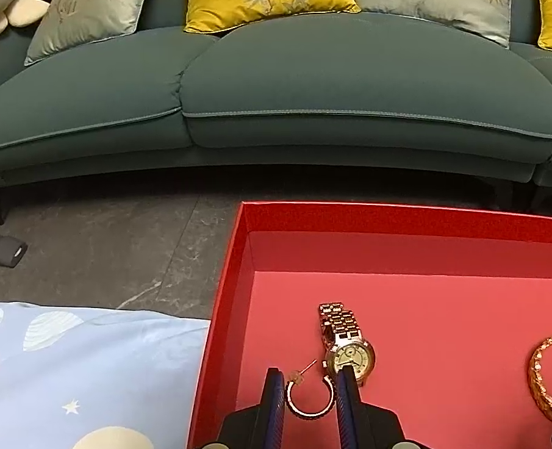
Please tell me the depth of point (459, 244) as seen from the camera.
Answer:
18.6 centimetres
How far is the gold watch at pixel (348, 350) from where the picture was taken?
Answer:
15.6 centimetres
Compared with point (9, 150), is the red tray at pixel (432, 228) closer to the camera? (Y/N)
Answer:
Y
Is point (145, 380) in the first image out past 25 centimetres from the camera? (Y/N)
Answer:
N
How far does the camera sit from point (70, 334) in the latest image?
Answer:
18.7 centimetres
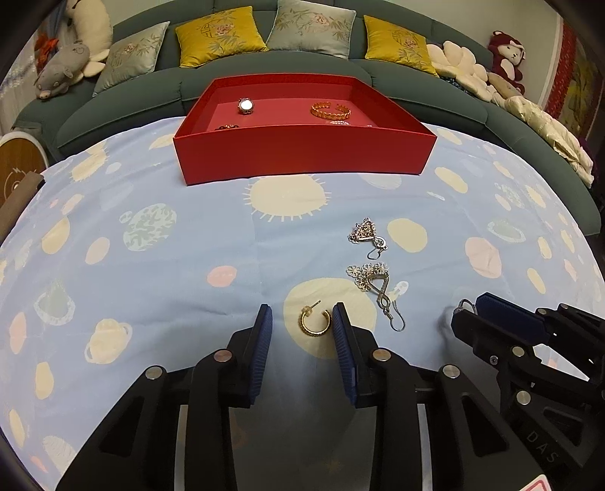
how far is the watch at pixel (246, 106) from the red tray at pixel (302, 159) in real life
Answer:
17.7 centimetres
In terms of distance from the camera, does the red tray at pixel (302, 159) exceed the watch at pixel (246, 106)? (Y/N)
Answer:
N
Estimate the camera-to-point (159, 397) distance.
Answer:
5.2 centimetres
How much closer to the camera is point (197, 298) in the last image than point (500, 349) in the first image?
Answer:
3.5 centimetres
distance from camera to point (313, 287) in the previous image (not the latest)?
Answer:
20.3 centimetres
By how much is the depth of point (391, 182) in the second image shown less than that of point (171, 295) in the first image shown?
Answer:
50.5 centimetres
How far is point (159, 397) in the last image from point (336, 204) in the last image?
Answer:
17.0 centimetres
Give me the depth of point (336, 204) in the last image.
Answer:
18.3 centimetres
